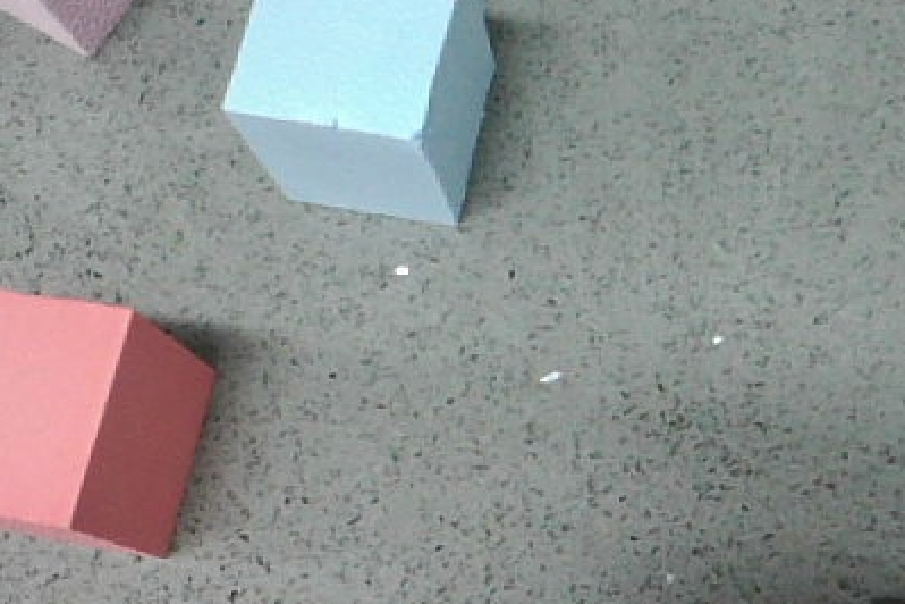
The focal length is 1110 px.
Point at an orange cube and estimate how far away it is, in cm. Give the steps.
Location: (46, 414)
Endpoints: (17, 528), (74, 301)
Apparent span = √((74 − 17)² + (528 − 301)²) = 234 px
Actual span ≈ 6.2 cm
Distance = focal length × actual span / apparent span = 1110 × 6.2 / 234 = 29.4 cm
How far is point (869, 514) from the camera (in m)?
0.326
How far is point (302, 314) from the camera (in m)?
0.364
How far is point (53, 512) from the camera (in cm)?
29.2
